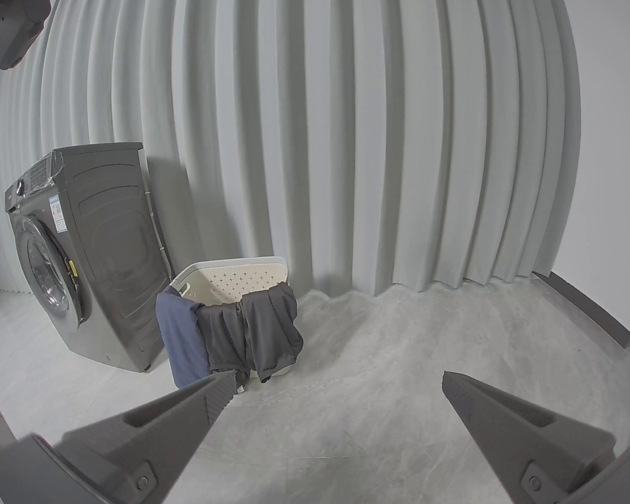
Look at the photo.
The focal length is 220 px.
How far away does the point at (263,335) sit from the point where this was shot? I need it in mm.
555
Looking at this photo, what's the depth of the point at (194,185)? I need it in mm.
904
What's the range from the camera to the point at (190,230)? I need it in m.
1.064
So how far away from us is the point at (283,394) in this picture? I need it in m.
0.641
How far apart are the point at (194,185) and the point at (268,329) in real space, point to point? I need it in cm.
72.8
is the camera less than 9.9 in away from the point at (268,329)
No
